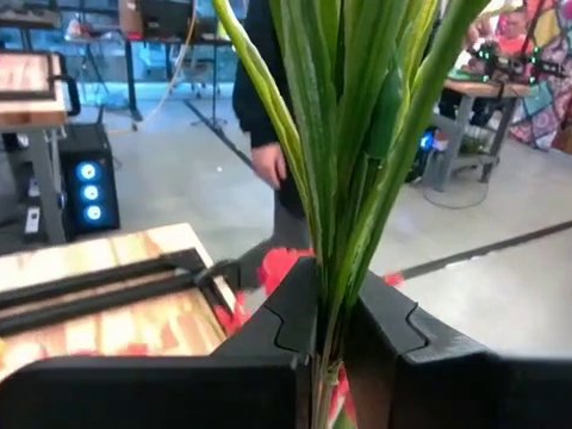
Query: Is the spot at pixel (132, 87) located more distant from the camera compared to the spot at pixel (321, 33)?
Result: Yes.
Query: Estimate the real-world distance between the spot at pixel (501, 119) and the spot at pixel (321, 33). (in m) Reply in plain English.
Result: Measured point to point, the spot at pixel (501, 119) and the spot at pixel (321, 33) are 3.51 m apart.
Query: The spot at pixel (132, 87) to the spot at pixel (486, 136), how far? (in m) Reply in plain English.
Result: As the crow flies, the spot at pixel (132, 87) to the spot at pixel (486, 136) is 3.25 m.
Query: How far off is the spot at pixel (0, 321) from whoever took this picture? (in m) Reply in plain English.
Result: The z-distance from the camera to the spot at pixel (0, 321) is 0.49 m.
